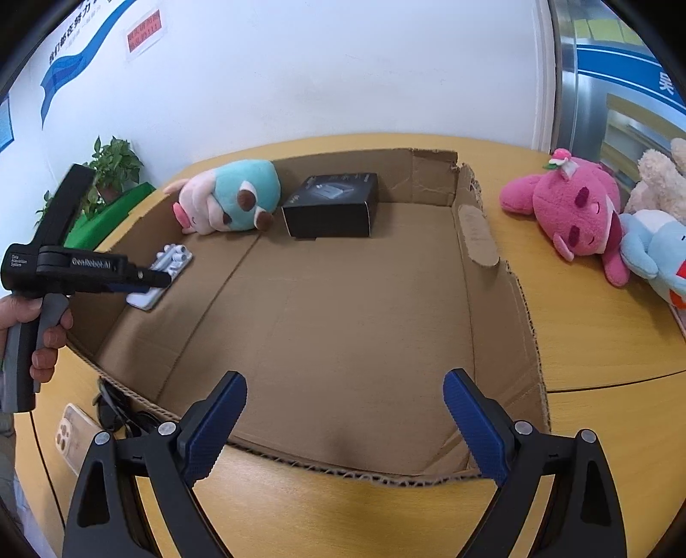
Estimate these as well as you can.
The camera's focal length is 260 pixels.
Input: The teal-and-pink plush at 231,198 — depth (millimeters)? Just the number.
Output: 295
Input: Give the depth of the black box at 335,206 relative to the camera. Use millimeters. Just the number.
Output: 274
Input: Please compute the straight-line distance between the black box at 335,206 and the shallow cardboard box at 492,309. Use millimeters. Just the number.
Output: 192
Input: Between the teal-and-pink plush at 231,198 and the spot at 457,146, how far is it (millimeters)? Just the number.
Output: 595
